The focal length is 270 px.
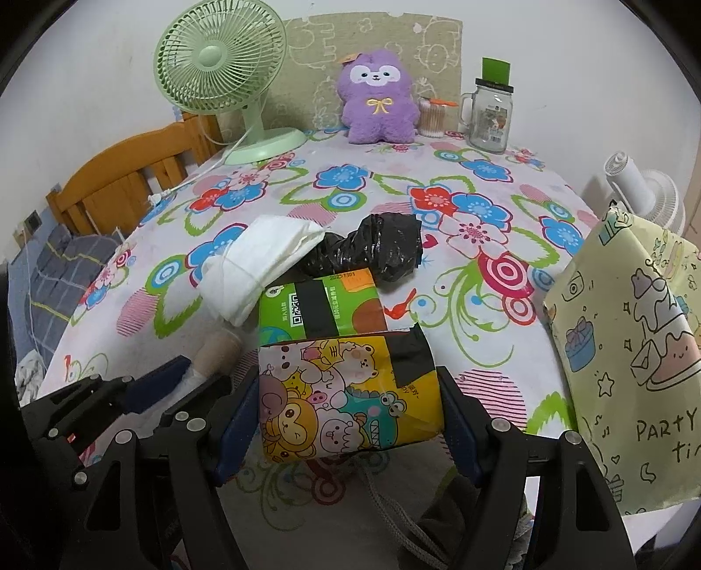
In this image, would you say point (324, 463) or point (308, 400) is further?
point (324, 463)

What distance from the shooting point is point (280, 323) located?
15.0 cm

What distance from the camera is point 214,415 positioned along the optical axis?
78 millimetres

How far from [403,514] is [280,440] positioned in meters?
0.072

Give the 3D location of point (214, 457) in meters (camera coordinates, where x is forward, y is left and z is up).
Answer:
(0.061, 0.039, -0.045)

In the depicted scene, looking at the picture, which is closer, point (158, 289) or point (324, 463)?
point (324, 463)

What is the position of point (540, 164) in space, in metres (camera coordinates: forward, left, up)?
(0.376, -0.373, 0.264)

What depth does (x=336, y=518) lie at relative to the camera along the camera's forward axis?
10.0 cm

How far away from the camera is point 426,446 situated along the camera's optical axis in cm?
12.2

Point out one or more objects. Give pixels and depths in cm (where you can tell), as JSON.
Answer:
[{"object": "cotton swab cup", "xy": [432, 116], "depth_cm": 41.0}, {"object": "yellow cartoon tissue pack", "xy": [345, 394], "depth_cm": 9.8}, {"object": "purple plush", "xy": [376, 101], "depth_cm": 36.5}, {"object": "white fan", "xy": [639, 188]}, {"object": "green tissue pack", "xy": [319, 307], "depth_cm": 15.5}, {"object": "green fan", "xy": [223, 74]}]

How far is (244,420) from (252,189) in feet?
1.063

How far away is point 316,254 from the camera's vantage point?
0.184 m

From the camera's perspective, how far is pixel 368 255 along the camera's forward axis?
16.8cm

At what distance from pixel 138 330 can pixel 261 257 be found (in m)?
0.141

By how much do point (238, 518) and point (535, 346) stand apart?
0.689ft

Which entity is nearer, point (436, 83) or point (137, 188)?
point (436, 83)

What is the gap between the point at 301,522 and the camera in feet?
0.324

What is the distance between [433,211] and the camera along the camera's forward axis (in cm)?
25.6
